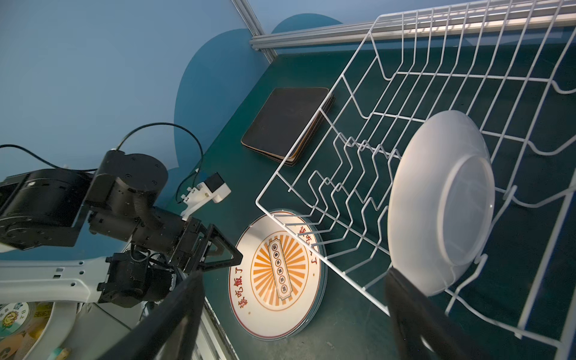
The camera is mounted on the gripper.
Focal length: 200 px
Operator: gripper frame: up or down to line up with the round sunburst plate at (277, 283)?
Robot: down
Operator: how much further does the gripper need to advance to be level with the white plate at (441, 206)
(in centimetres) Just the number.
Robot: 8.4
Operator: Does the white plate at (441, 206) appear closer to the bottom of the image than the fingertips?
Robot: no
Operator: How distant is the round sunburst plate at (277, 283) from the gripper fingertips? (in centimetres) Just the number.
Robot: 31.8
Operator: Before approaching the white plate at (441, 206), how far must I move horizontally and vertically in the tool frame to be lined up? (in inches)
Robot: right by 5.5; down by 1.1
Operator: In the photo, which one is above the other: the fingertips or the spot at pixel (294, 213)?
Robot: the spot at pixel (294, 213)
